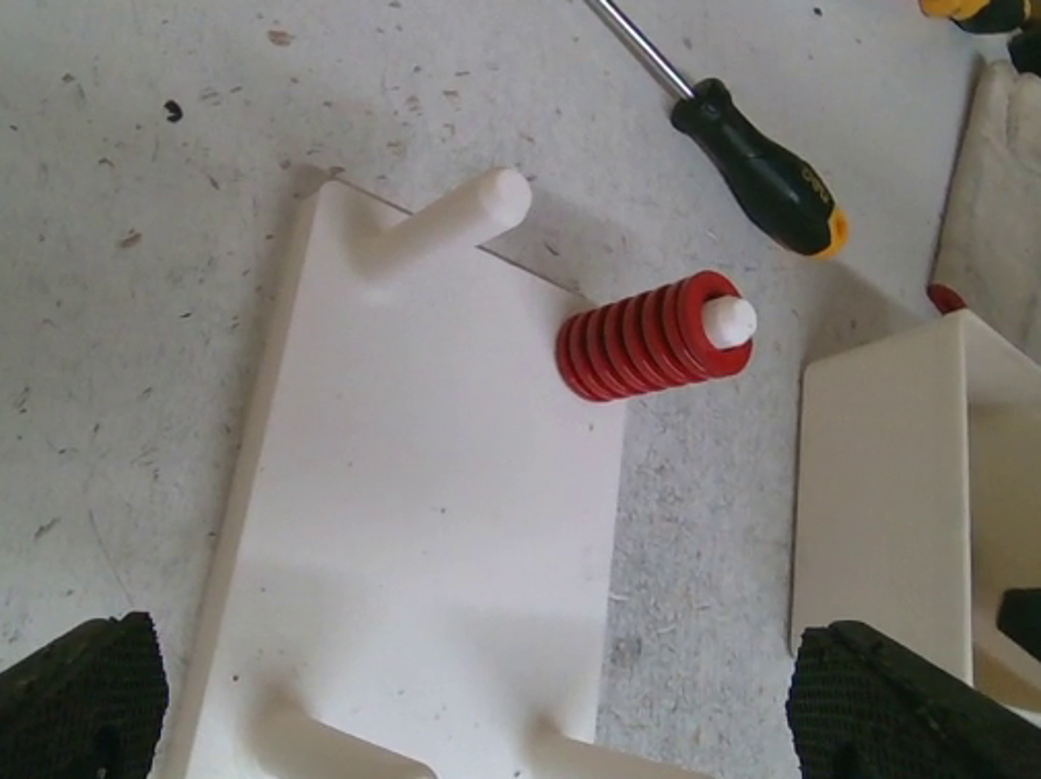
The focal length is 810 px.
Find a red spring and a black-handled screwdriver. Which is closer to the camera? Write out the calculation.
Red spring: at (640, 345), depth: about 22.6 cm
Black-handled screwdriver: at (782, 194), depth: about 33.4 cm
Comparison: 22.6 < 33.4
Closer to the camera: red spring
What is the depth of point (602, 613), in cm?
24.6
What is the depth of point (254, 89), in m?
0.220
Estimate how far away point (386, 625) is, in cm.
20.2
